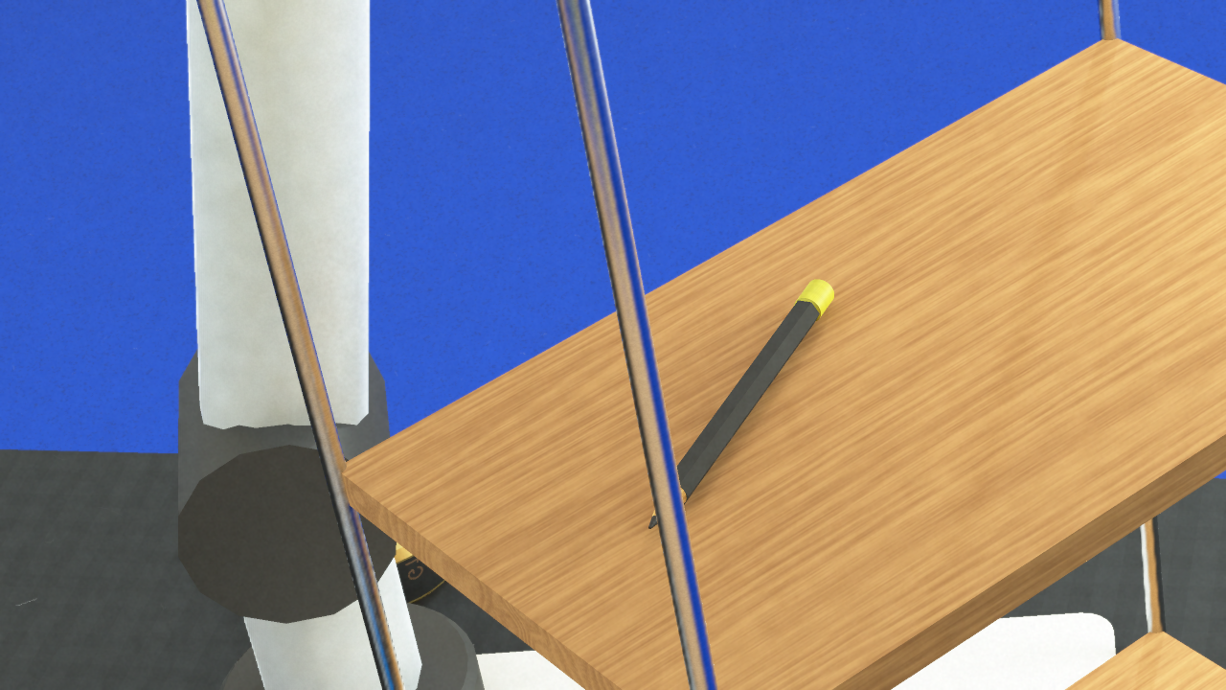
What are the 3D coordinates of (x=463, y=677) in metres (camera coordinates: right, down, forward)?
(-0.069, 0.153, 1.409)

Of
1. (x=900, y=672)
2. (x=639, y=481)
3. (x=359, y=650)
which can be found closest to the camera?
(x=900, y=672)

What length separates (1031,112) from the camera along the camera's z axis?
1.18 m

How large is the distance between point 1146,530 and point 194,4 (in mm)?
481

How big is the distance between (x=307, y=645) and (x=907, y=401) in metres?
0.42

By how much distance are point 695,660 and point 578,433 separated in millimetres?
189

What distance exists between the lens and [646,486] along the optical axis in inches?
40.25

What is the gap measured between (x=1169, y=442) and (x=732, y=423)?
14.6cm

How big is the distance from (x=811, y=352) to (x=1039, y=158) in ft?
0.46

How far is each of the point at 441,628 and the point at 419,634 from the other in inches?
0.43

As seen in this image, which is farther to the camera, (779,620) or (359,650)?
(359,650)

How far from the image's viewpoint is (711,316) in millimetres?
1099

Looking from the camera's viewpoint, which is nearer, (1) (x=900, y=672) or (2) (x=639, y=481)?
(1) (x=900, y=672)

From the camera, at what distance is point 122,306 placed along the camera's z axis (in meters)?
3.24

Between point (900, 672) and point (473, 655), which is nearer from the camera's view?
point (900, 672)

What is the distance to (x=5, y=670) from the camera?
1.53 metres

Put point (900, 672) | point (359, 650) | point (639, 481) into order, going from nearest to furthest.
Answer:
1. point (900, 672)
2. point (639, 481)
3. point (359, 650)

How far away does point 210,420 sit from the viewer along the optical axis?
4.302 ft

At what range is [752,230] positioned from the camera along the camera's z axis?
315.9cm

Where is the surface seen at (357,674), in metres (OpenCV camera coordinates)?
(-0.115, 0.148, 1.375)

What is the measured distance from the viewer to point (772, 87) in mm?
3392

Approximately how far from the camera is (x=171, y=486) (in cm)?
163.4

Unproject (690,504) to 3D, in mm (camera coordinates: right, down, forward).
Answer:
(26, 53, 1010)
